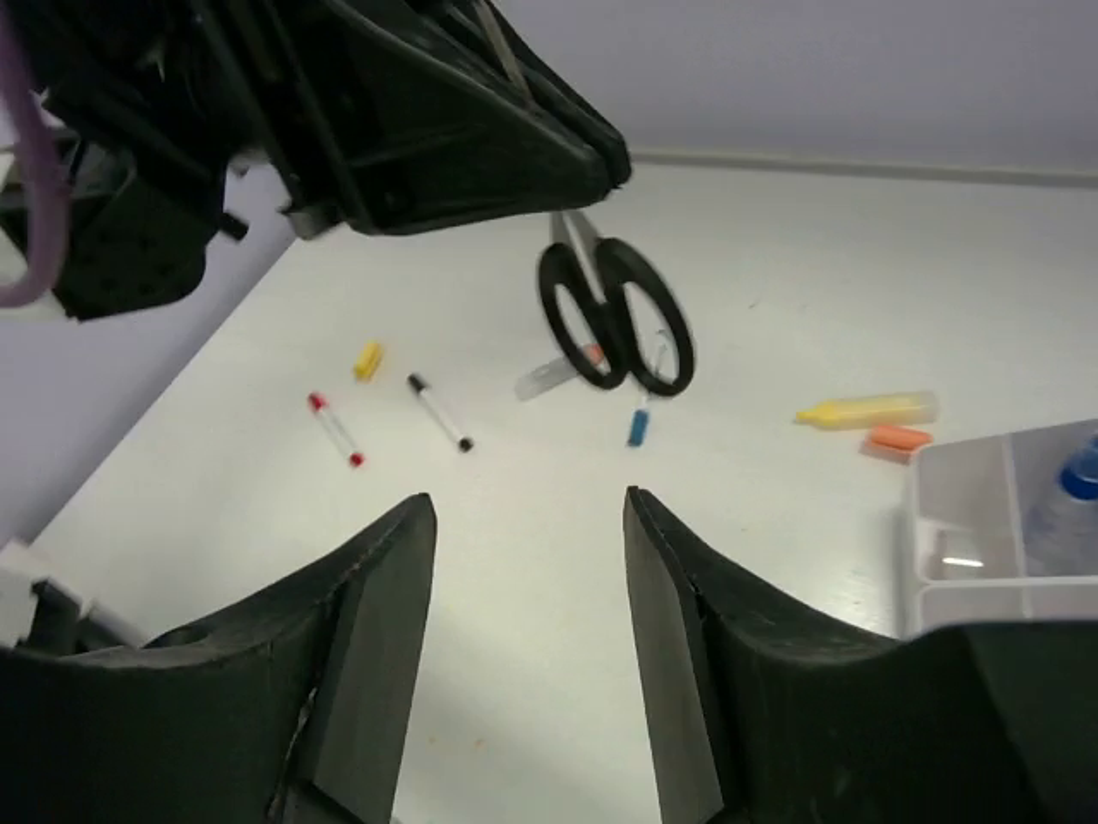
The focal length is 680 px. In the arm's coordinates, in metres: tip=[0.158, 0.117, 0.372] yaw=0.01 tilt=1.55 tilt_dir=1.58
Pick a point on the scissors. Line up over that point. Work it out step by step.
Scissors: pixel (620, 266)
Where the gripper would land: (717, 791)
Error right in the image ≈ 0.026 m (measured in the arm's xy plane; from this camera angle, the point appears left of the landing spot)
Error up in the image ≈ 0.072 m
Image right, in the arm's axes = (cos(yaw), sin(yaw)) = (cos(0.01), sin(0.01)) = (1.000, 0.010)
Image up, in the arm's axes = (-sin(yaw), cos(yaw)) = (-0.010, 1.000)
Move = error right × image right + error up × image up = 0.026 × (1.000, 0.010) + 0.072 × (-0.010, 1.000) = (0.025, 0.072) m
Target = tip + move = (0.158, 0.117) + (0.025, 0.072) = (0.183, 0.189) m
Distance to move = √(0.025² + 0.072²) = 0.076 m
Lined up before moving (within 0.02 m)? 0.076 ≥ 0.02, so no
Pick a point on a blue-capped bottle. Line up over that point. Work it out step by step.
Blue-capped bottle: pixel (1061, 524)
Where the gripper would land: (717, 791)
Error right in the image ≈ 0.217 m
Error up in the image ≈ 0.107 m
Image right, in the arm's axes = (cos(yaw), sin(yaw)) = (cos(0.01), sin(0.01)) = (1.000, 0.010)
Image up, in the arm's axes = (-sin(yaw), cos(yaw)) = (-0.010, 1.000)
Move = error right × image right + error up × image up = 0.217 × (1.000, 0.010) + 0.107 × (-0.010, 1.000) = (0.216, 0.109) m
Target = tip + move = (0.158, 0.117) + (0.216, 0.109) = (0.374, 0.226) m
Distance to move = √(0.216² + 0.109²) = 0.242 m
Lined up before moving (within 0.02 m)? 0.242 ≥ 0.02, so no
